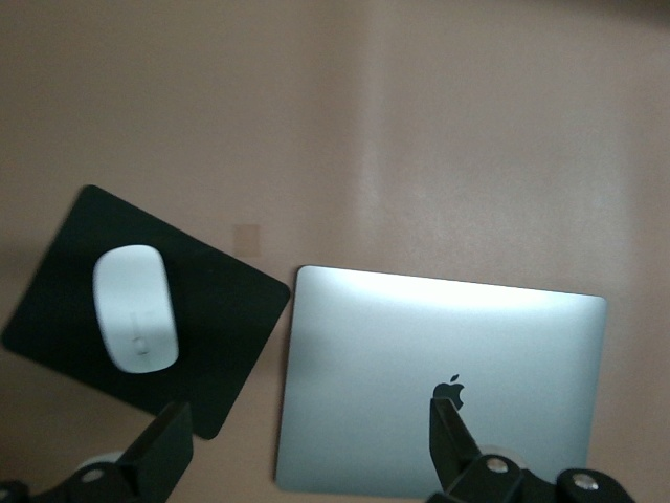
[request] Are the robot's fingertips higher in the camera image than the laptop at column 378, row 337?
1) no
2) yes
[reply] 1) no
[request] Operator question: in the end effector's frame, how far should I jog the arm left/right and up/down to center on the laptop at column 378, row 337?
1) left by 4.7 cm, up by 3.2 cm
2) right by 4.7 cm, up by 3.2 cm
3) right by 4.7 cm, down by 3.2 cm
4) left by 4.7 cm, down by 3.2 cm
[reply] 3) right by 4.7 cm, down by 3.2 cm
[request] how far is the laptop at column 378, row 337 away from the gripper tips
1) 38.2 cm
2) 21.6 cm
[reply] 2) 21.6 cm
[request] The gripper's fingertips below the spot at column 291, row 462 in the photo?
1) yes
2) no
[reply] 2) no
